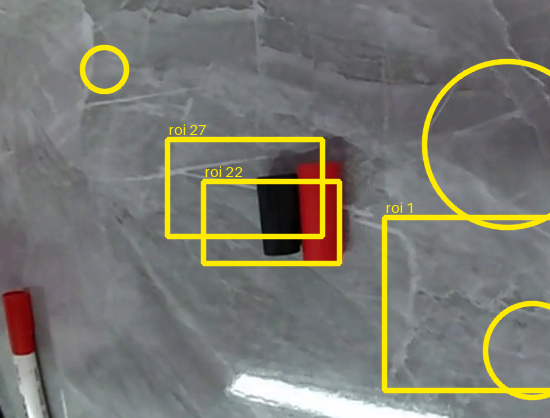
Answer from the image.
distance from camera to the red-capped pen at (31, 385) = 0.260 m
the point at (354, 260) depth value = 0.191 m
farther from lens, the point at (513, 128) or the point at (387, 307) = the point at (387, 307)
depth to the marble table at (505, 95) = 0.163 m
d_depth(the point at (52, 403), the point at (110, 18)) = 0.046 m
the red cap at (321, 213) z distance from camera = 0.181 m
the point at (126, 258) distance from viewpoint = 0.233 m
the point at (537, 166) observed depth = 0.162 m
